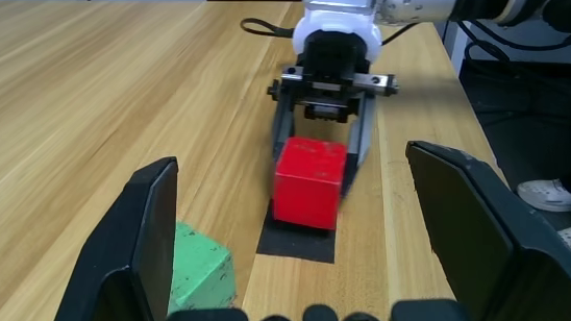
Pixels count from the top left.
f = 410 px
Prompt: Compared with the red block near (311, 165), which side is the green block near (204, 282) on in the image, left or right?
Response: left

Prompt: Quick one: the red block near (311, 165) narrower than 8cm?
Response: Yes.

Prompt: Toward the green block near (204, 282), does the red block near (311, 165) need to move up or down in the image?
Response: down

